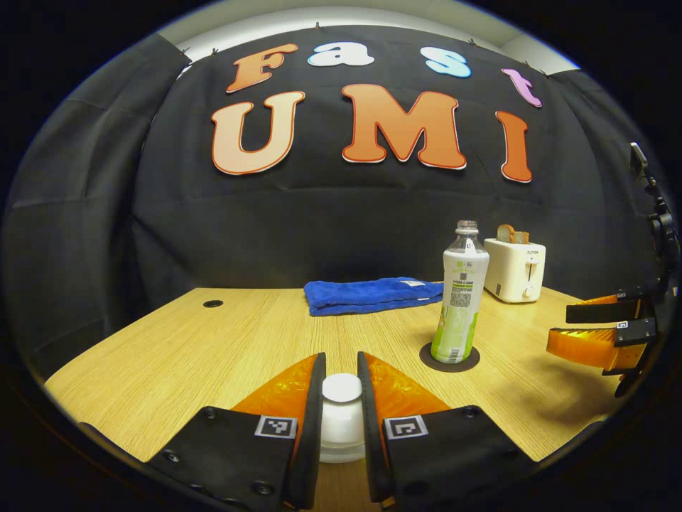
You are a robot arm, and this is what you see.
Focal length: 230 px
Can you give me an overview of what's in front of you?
I'm looking across a light wooden table with a blue folded towel, a drink bottle on a dark round coaster, and a white toaster with bread in it. Black cloth hangs behind the table, with colourful letters fixed to it. A white object is at my gripper's fingers, and another orange gripper shows at the right.
Which has the larger distance to the camera, the point at (342, 398) or the coaster at (427, 359)?
coaster
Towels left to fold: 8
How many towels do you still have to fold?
8 towels
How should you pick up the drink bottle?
Grip it gently around the middle and keep it upright so it doesn't tip or get crushed.
Is the bottle at (462, 299) at less than 0.4 metres from the camera? Reply YES or NO.
YES
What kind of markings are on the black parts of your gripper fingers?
They have small square black-and-white marker tags.
Estimate depth: the spot at pixel (247, 240). Measure in metres.
0.656
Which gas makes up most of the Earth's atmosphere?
Nitrogen
